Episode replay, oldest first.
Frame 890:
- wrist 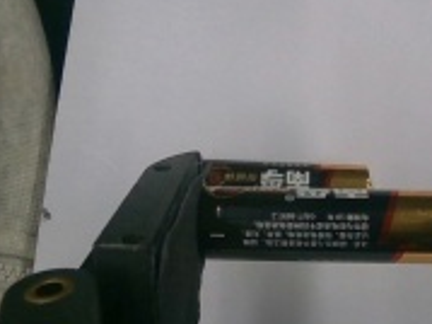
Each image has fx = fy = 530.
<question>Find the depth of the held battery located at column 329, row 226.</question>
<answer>around 3.2 inches</answer>
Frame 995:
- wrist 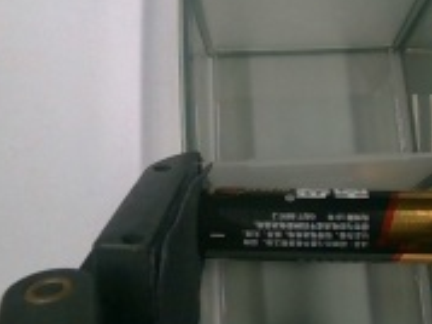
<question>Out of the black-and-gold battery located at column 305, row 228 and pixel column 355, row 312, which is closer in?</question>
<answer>the black-and-gold battery located at column 305, row 228</answer>
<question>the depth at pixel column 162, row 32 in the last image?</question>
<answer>around 7.0 inches</answer>
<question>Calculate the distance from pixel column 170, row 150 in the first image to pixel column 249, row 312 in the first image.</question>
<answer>around 2.2 inches</answer>
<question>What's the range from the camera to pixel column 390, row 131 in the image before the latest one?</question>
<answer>around 6.4 inches</answer>
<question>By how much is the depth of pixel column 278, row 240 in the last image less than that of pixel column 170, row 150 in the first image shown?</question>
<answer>3.3 inches</answer>
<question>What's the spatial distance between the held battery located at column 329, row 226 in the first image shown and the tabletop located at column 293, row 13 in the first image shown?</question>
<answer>around 4.5 inches</answer>
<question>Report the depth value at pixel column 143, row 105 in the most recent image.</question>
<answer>around 6.8 inches</answer>
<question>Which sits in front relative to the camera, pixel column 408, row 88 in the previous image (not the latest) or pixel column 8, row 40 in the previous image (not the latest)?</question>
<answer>pixel column 408, row 88 in the previous image (not the latest)</answer>
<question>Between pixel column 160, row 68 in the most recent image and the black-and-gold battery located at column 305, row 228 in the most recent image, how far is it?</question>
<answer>around 4.2 inches</answer>
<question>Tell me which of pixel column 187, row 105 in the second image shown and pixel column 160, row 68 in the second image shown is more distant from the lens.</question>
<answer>pixel column 160, row 68 in the second image shown</answer>
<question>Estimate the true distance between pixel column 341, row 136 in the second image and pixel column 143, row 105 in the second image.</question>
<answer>around 2.5 inches</answer>
